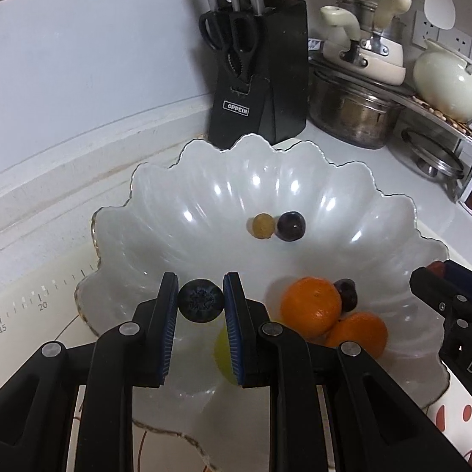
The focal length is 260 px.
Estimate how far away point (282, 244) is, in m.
0.237
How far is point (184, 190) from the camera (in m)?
0.235
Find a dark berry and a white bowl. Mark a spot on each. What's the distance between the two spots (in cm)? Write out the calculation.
Dark berry: at (199, 297), depth ≈ 10.9 cm
White bowl: at (183, 221), depth ≈ 23.2 cm
Gap in the image plane ≈ 3.3 cm
Depth gap = 23.2 - 10.9 = 12.3 cm
Distance = √(gap in the image plane² + depth gap²) = √(3.3² + 12.3²) = 12.7 cm
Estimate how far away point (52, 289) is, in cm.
20.3
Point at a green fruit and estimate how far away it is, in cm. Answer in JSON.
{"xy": [220, 351], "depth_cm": 13.4}
